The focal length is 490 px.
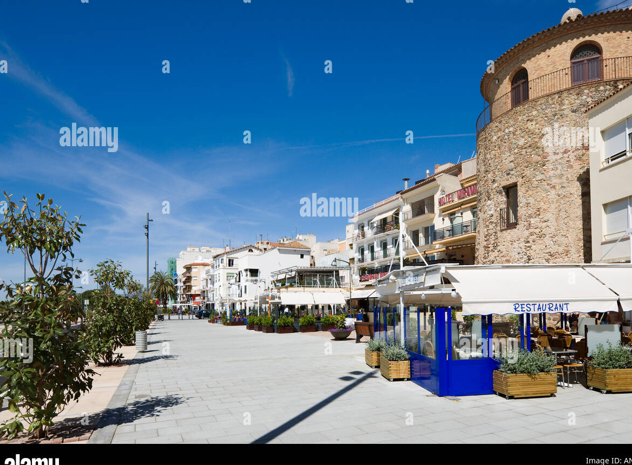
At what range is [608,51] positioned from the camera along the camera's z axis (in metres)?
22.2

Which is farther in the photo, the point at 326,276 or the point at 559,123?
the point at 326,276

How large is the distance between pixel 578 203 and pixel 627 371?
13713 mm

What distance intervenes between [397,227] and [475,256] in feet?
67.1

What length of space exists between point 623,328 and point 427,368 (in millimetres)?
10121

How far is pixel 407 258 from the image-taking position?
152 feet

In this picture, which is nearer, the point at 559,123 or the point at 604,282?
the point at 604,282

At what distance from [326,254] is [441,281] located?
69.5 m

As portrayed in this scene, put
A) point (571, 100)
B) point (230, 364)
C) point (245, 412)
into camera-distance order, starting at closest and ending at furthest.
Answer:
point (245, 412)
point (230, 364)
point (571, 100)

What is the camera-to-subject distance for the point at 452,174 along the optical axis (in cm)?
4257

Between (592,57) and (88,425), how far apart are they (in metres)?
24.8

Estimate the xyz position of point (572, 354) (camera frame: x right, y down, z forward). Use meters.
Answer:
(6.19, 2.95, 11.57)

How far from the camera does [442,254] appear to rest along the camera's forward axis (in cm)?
4106

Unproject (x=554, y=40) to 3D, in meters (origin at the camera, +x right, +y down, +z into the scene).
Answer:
(11.68, -9.36, 23.48)

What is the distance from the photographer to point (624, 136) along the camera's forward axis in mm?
18704

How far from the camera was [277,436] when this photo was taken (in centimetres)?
734

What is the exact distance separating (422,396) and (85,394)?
25.0 feet

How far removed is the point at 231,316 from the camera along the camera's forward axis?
165ft

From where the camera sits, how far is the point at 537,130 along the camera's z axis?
2281 cm

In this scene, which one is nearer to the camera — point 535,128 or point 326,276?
point 535,128

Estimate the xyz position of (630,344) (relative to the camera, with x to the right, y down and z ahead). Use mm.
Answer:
(7634, 2706, 11590)

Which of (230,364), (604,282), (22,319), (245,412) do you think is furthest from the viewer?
(230,364)

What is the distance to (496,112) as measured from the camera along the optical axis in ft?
87.1
